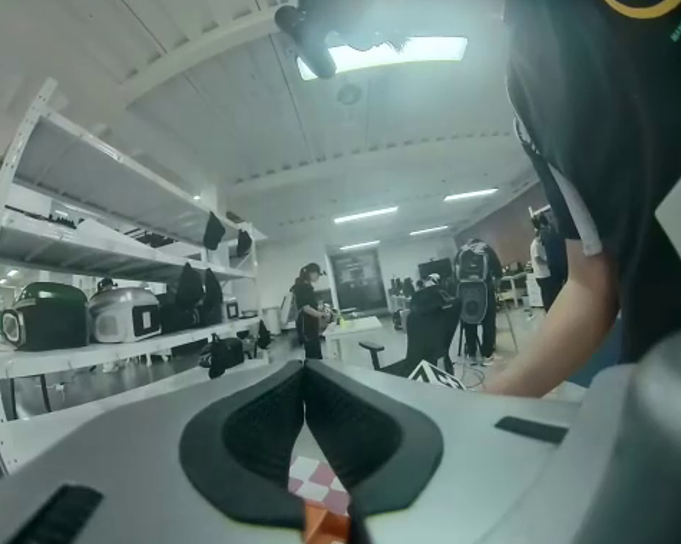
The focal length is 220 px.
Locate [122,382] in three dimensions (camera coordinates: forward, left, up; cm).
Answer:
(181.5, 278.5, -158.2)

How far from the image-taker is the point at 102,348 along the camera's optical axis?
486mm

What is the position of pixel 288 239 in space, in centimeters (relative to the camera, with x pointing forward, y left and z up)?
(508.5, 124.0, 78.7)

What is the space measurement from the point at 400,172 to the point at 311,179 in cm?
154.5

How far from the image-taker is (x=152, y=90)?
3.180 ft

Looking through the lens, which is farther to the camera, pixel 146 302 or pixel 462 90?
pixel 462 90

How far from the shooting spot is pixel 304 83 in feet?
4.90

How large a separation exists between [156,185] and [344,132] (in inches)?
85.19

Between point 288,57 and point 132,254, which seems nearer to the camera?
point 132,254

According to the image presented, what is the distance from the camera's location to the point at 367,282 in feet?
18.30

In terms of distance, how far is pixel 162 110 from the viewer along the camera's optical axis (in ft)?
3.93

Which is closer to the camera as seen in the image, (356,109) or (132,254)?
(132,254)

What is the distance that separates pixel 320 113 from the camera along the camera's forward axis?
1922 millimetres

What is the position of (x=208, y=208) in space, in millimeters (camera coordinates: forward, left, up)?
(1301, 923, 454)

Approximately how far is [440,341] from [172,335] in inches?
61.35

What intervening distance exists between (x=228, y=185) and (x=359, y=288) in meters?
3.90

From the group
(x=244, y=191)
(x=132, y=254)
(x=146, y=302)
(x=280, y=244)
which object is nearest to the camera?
(x=132, y=254)

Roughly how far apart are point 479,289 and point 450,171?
7.472ft

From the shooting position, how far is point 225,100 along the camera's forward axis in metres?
1.40

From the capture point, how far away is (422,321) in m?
1.30

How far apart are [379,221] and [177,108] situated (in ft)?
15.38

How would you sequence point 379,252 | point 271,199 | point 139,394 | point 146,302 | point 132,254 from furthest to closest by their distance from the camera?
point 379,252 → point 271,199 → point 139,394 → point 146,302 → point 132,254

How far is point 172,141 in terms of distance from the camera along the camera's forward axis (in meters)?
1.53
